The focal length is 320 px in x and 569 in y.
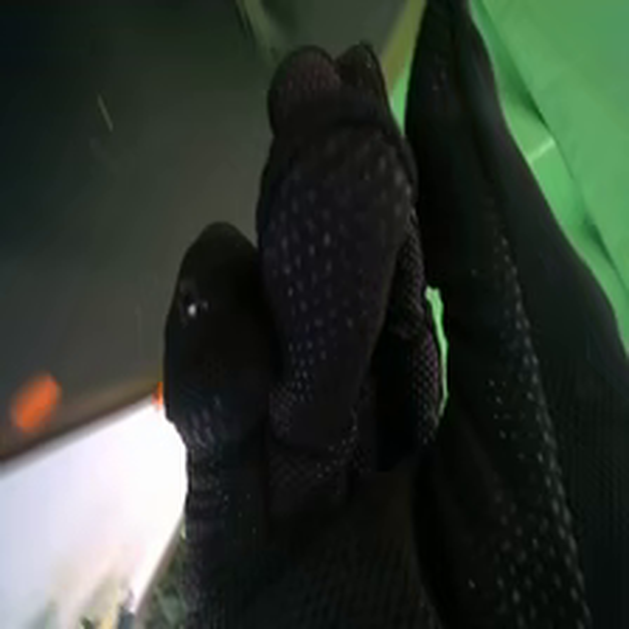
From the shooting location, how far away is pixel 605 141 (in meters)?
0.95

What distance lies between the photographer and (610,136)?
950mm

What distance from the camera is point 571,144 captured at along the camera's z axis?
98.0 cm

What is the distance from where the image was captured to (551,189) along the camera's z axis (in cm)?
100.0

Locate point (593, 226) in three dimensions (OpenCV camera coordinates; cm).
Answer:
(85.1, -14.9, 96.8)

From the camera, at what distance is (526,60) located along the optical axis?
101.5 cm

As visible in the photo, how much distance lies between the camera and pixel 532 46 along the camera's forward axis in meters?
1.01

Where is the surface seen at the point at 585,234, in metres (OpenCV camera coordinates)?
(0.832, -0.136, 0.976)

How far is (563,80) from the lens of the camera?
0.99m

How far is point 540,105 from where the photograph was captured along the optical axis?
1.00 meters
